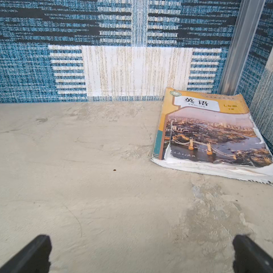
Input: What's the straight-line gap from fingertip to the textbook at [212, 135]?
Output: Approx. 28.2 centimetres
